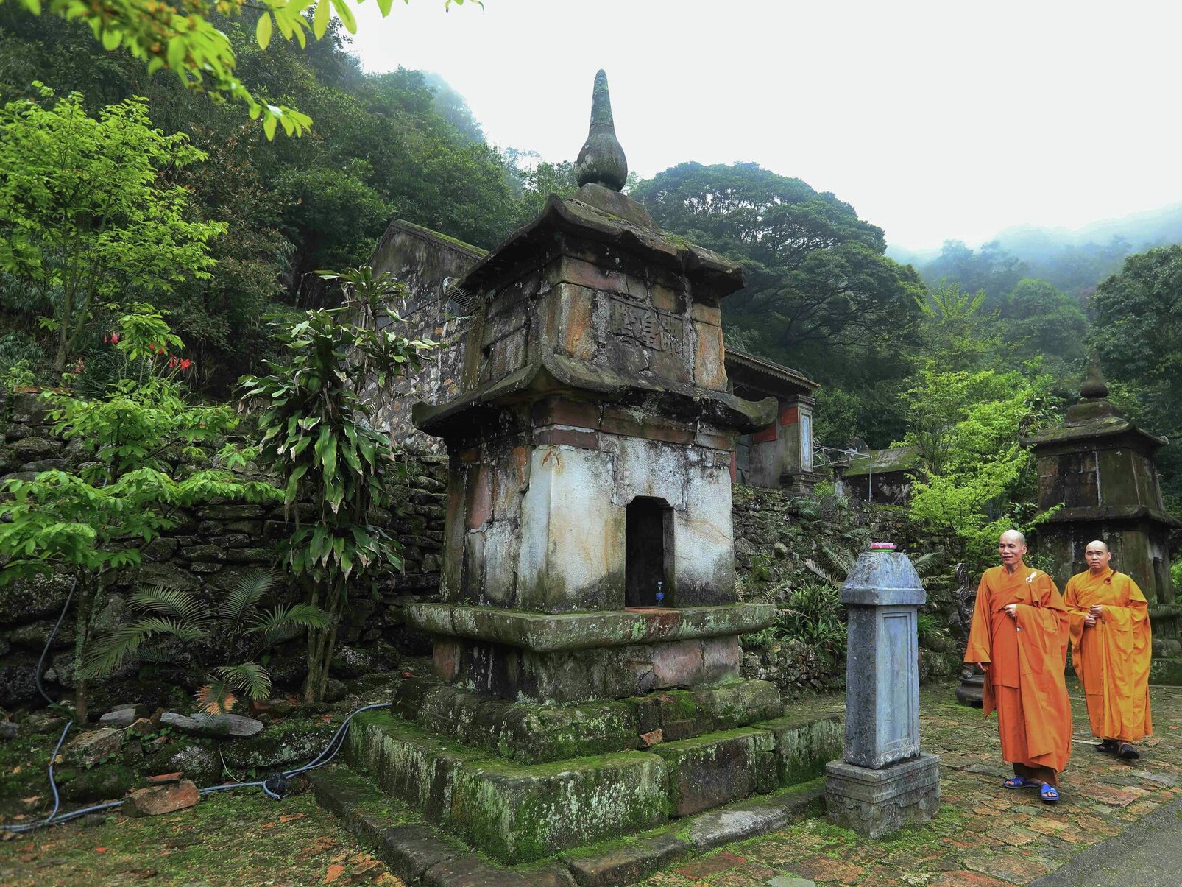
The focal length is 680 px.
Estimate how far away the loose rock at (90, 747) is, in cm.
434.0
